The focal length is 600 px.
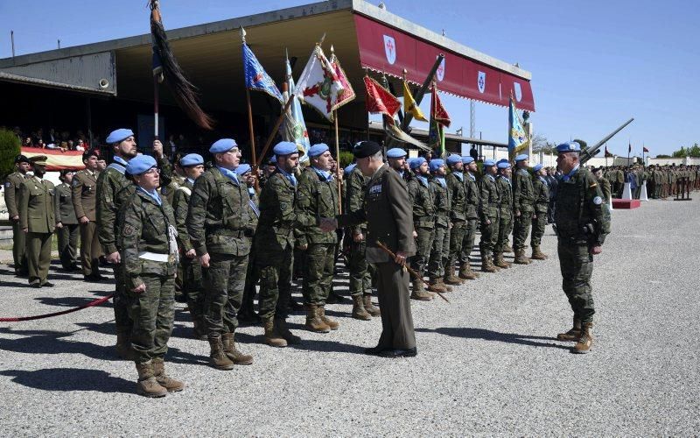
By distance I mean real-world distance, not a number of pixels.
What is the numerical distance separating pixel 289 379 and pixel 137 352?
1.22 metres

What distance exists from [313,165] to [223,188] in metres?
1.86

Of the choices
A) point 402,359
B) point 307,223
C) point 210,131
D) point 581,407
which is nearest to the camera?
point 581,407

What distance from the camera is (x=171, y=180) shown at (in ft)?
27.3

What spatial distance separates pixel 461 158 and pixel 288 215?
17.7 feet

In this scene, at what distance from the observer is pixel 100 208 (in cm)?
557

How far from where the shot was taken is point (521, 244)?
38.8ft

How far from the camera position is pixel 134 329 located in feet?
15.0

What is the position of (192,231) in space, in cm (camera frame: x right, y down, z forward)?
(-135, 11, 515)

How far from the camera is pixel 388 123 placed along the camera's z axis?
12250 millimetres

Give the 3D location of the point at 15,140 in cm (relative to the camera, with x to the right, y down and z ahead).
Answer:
(-874, -205, 1560)

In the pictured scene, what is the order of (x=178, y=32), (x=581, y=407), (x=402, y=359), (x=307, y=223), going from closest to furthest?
(x=581, y=407)
(x=402, y=359)
(x=307, y=223)
(x=178, y=32)

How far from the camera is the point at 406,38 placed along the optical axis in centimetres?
1667

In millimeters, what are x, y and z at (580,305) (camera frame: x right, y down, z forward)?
(2302, 861, 5965)

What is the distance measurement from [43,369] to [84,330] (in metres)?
1.39

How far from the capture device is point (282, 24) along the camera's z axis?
1555cm

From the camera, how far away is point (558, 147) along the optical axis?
6227 mm

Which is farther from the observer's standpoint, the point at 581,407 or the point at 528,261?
the point at 528,261

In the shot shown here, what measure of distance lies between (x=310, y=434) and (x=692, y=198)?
38333mm

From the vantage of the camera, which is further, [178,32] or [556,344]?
[178,32]

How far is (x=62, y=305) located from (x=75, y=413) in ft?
13.4

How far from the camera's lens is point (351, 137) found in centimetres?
3316
